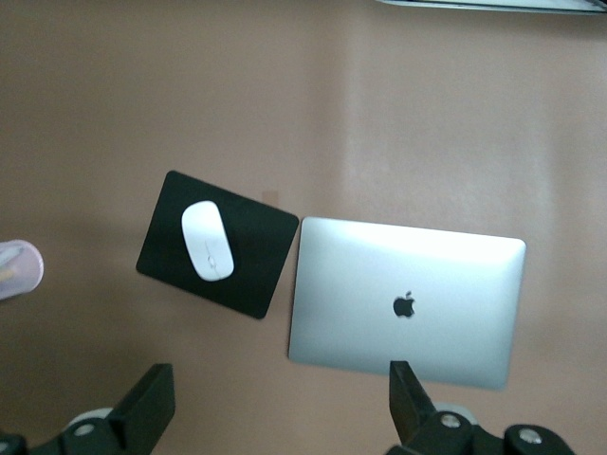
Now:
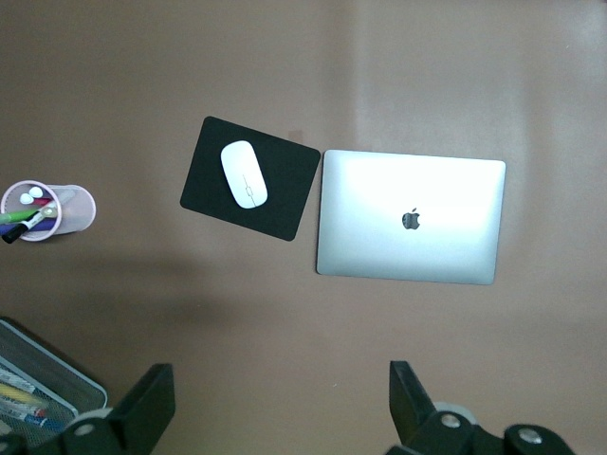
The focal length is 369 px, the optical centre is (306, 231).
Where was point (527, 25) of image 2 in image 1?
[559, 75]
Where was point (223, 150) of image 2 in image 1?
[185, 211]
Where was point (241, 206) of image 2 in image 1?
[203, 277]
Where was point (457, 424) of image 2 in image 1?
on the gripper
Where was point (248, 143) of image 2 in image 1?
[214, 204]
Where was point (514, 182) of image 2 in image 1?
[535, 266]
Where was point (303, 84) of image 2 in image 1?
[282, 138]
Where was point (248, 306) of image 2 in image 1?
[208, 392]
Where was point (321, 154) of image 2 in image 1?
[300, 221]
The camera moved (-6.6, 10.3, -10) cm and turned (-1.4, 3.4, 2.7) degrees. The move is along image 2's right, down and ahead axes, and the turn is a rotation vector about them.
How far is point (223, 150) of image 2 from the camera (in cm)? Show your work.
In image 1: (185, 211)
Lens distortion: small
Corrected for the turn = (185, 211) rotated by (1.4, -3.4, -2.7) degrees = (159, 208)
Parallax in x = 159 - 223 = -64 px
Pixels from centre = 159 - 306 = -147 px
Depth = (focal length × move right - pixels from centre × move ahead) / parallax = (369 × (-6.6) - (-147) × (-10)) / (-64) = (-2435.4 - 1470) / (-64) = -3905.4 / (-64) = 61.0 cm
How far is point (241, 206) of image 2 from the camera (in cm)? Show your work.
In image 1: (203, 277)
Lens distortion: small
Corrected for the turn = (203, 277) rotated by (1.4, -3.4, -2.7) degrees = (181, 274)
Parallax in y = 274 - 206 = 68 px
Pixels from centre = 274 - 231 = 43 px
Depth = (focal length × move down - pixels from centre × move ahead) / parallax = (369 × 10.3 - 43 × (-10)) / 68 = (3800.7 - (-430)) / 68 = 4230.7 / 68 = 62.2 cm
